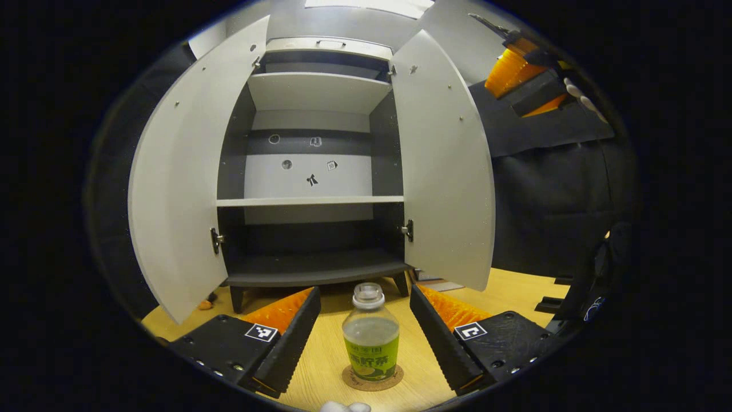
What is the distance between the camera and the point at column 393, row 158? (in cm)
~51.9 cm
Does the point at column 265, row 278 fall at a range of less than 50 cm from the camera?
Yep
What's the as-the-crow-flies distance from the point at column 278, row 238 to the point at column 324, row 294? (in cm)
~25.5 cm
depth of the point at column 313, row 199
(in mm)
~361 mm
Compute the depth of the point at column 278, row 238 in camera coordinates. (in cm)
~55.2 cm
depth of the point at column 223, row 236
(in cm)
~28.9 cm
